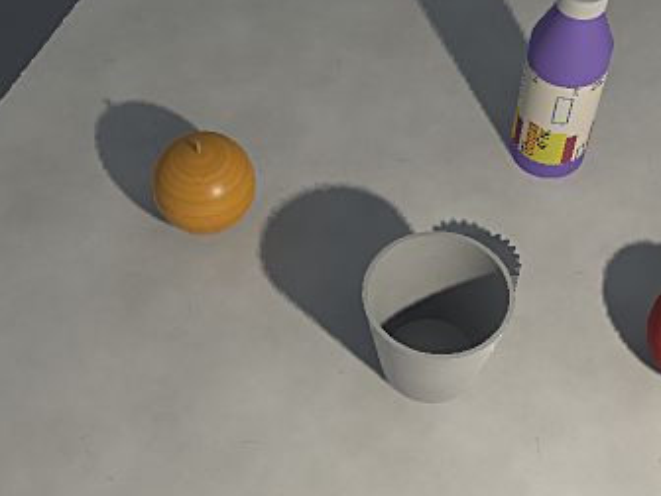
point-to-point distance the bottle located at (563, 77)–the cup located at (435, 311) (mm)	162
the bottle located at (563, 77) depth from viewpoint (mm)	739
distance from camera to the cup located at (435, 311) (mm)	747
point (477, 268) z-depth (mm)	706
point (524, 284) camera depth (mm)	771
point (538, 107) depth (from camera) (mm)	769
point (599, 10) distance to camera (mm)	710
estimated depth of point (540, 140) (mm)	791
